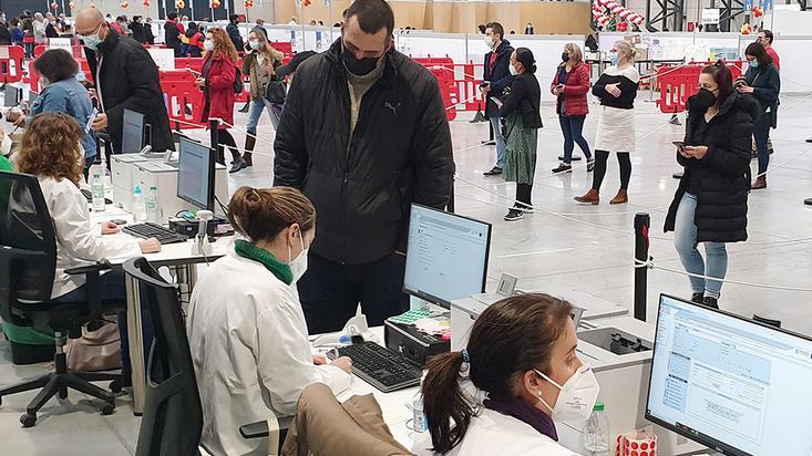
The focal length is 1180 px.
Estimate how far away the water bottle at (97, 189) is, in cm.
699.2
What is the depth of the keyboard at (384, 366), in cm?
377.3
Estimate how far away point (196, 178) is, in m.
5.99
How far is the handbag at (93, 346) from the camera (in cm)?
575.0
